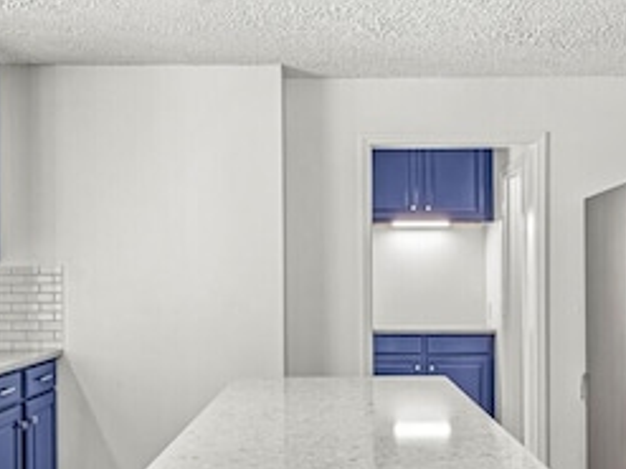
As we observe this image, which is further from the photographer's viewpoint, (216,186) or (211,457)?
(216,186)

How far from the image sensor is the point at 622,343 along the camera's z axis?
409 centimetres

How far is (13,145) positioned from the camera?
4705 millimetres

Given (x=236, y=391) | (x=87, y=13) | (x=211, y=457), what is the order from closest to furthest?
(x=211, y=457), (x=236, y=391), (x=87, y=13)

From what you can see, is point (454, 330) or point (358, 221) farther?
point (454, 330)

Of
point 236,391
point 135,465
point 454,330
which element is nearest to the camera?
point 236,391

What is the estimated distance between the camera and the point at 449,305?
7.31m

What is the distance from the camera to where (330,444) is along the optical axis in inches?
82.9

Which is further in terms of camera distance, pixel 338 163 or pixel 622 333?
pixel 338 163

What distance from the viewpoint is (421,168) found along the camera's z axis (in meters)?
6.85

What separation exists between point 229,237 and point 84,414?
1.17 m

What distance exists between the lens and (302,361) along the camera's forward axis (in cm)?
486

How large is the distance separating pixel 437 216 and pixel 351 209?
6.72 ft

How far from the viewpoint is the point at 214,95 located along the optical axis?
4708mm

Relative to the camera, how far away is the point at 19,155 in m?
4.71

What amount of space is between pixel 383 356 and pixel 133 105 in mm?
3108

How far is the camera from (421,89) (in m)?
4.96

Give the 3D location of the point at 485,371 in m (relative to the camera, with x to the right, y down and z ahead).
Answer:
(1.30, 1.04, 6.84)

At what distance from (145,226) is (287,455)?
9.37ft

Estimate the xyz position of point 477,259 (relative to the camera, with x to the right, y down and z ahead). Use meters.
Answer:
(1.33, 0.21, 7.34)

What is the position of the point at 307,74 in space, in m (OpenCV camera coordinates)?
(-0.03, -0.84, 4.88)

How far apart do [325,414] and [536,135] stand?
282cm

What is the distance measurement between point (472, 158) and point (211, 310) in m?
2.90
